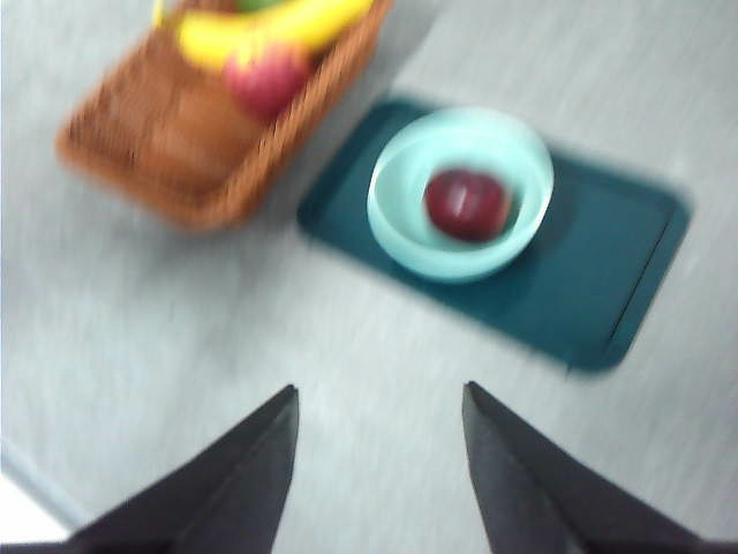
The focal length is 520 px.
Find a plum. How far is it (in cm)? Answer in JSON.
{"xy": [467, 202], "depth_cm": 34.6}
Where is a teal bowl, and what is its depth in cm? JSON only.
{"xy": [475, 139], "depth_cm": 38.1}
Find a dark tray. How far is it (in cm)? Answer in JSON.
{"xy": [572, 299], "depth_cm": 36.0}
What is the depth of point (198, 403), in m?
0.38
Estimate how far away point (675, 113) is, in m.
0.41
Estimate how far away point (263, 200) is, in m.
0.45
